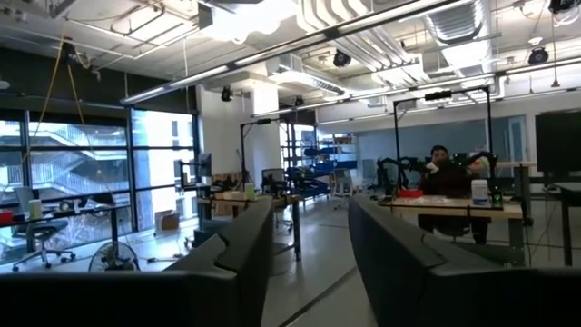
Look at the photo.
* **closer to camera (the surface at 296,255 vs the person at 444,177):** The person at 444,177.
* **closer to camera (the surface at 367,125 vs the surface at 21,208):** The surface at 21,208.
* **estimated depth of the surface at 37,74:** 4.3 meters.
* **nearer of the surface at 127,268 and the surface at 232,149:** The surface at 127,268.
